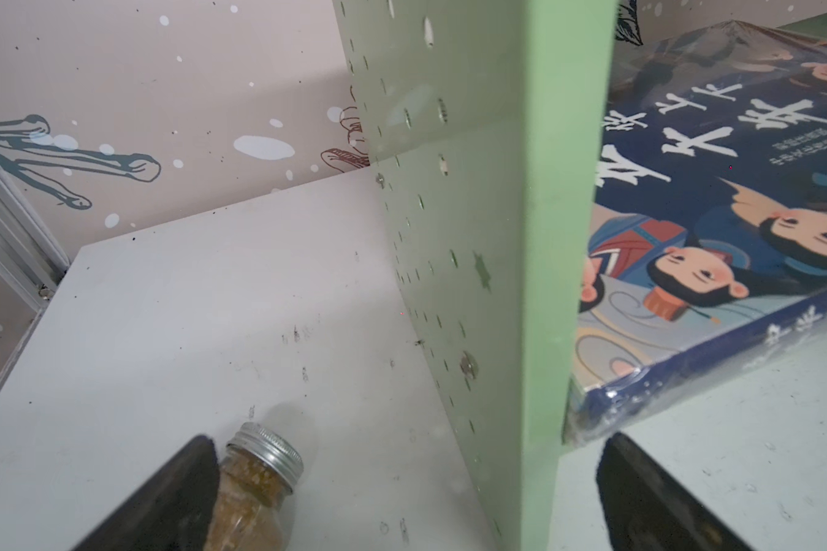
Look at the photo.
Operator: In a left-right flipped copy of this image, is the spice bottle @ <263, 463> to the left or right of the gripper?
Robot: Right.
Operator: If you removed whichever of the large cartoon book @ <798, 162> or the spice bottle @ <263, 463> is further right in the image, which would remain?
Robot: The spice bottle.
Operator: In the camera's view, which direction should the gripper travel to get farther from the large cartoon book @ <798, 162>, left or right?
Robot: Left.
